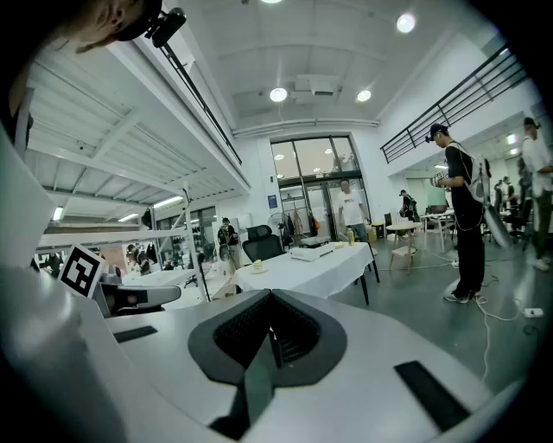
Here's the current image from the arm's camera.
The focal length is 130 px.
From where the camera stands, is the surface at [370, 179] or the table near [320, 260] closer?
The table near [320, 260].
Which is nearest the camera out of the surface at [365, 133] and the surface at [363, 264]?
The surface at [363, 264].
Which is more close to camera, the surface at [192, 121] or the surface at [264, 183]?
The surface at [192, 121].
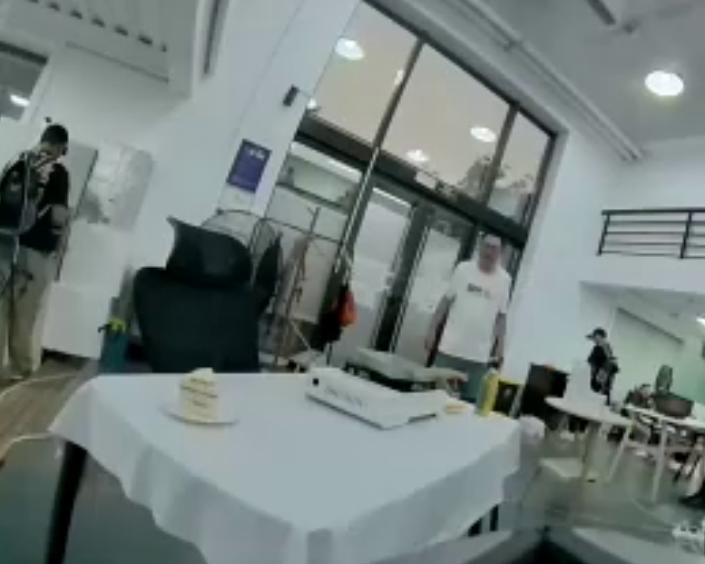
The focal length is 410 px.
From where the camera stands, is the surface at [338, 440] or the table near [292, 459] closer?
The table near [292, 459].
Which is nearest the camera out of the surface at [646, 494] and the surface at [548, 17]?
The surface at [646, 494].
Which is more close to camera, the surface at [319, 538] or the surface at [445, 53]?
The surface at [319, 538].
